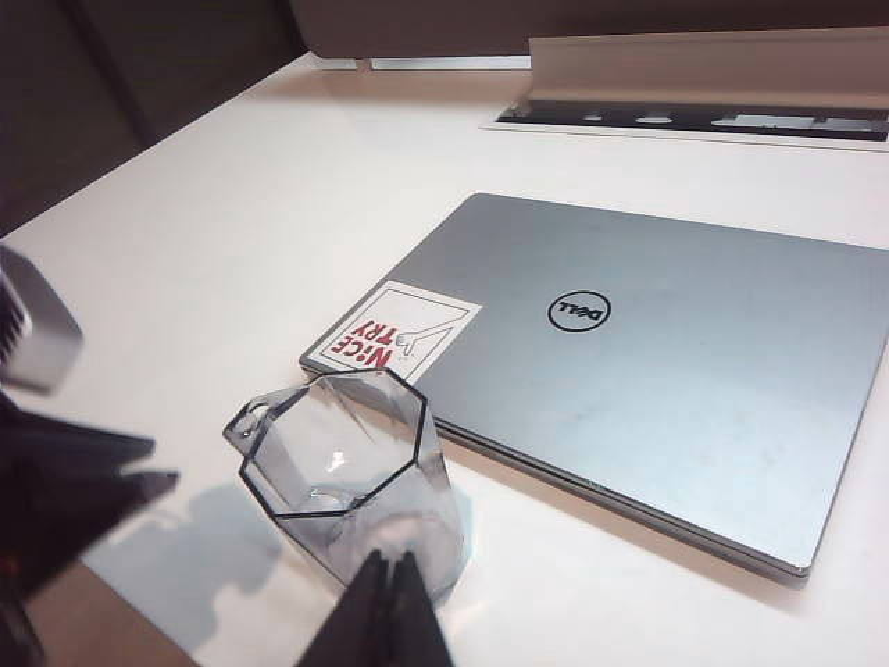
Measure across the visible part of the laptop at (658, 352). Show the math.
True size ≈ 32.0 cm
Endpoints: (403, 259), (858, 425)
Size in the image = √((858 - 403)² + (425 - 259)²) = 484 px
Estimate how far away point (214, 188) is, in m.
0.76
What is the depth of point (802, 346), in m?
0.34
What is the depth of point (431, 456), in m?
0.26
